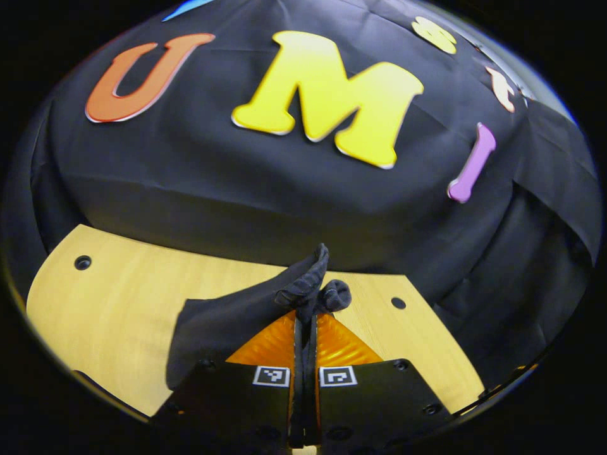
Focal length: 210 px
Which is further into the scene, the surface at (293, 292) or the surface at (262, 344)? -> the surface at (293, 292)
depth from camera for the surface at (275, 325)
Answer in cm. No need to be exact. -> around 11 cm
Could you estimate how much farther the surface at (311, 287) is from the camera than the surface at (298, 370) in cm? No need to be exact. -> around 6 cm
Estimate the camera's range to the surface at (471, 260). Answer in cm. No need to be exact. -> around 49 cm
need distance the surface at (275, 325) to the surface at (298, 370)
Answer in cm. No need to be exact. -> around 4 cm
Guess how far the surface at (345, 336) is from the lens. Answer in cm. No need to be exact. -> around 9 cm
need distance the surface at (262, 344) to the surface at (311, 287)
Answer in cm. No need to be exact. -> around 5 cm
